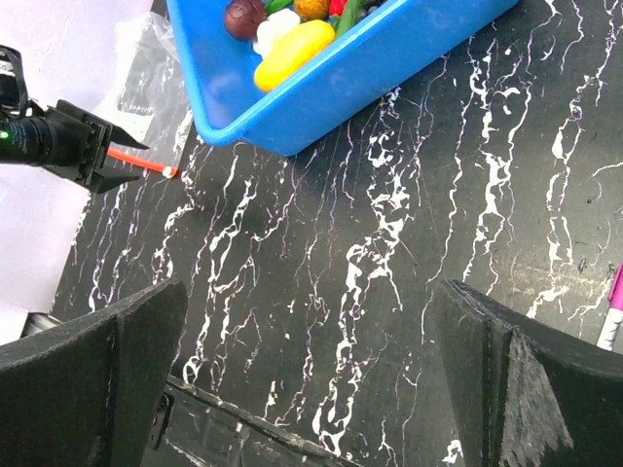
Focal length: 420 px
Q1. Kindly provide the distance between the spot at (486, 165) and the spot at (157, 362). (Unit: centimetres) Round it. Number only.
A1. 38

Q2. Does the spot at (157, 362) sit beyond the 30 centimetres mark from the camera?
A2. no

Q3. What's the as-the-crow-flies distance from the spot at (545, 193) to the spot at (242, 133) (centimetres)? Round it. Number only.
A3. 30

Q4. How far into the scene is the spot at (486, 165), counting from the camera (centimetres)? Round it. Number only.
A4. 41

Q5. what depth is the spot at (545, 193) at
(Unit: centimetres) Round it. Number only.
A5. 38

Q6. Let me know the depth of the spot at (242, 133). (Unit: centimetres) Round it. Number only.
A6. 44

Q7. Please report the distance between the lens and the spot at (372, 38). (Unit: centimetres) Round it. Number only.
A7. 39

